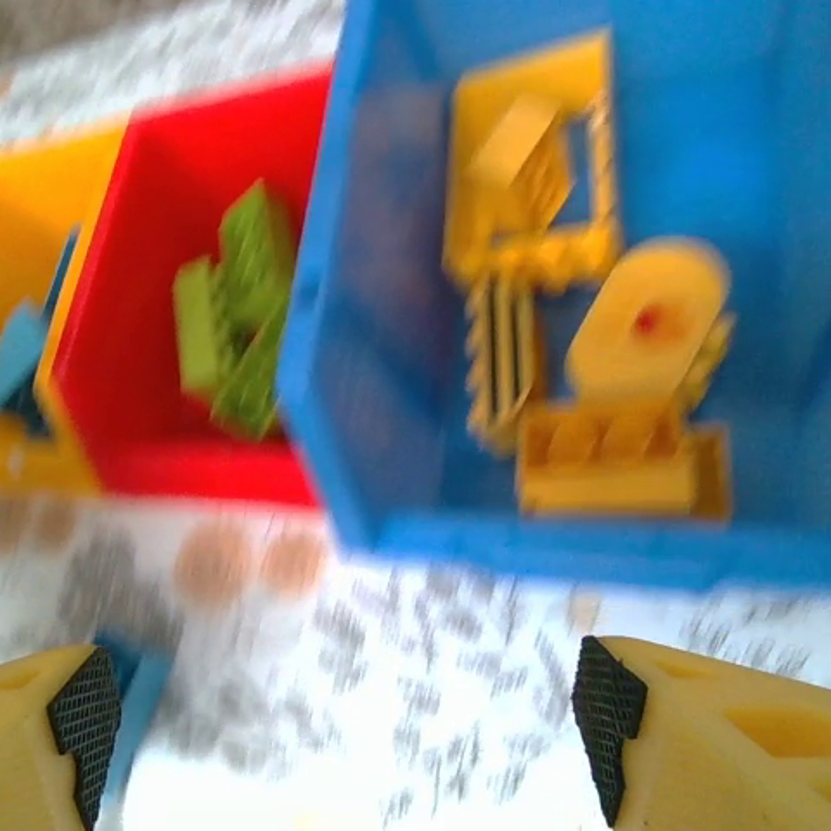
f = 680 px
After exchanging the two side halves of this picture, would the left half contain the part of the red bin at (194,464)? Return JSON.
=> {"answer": "no"}
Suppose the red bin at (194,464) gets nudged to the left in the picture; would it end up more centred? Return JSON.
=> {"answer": "no"}
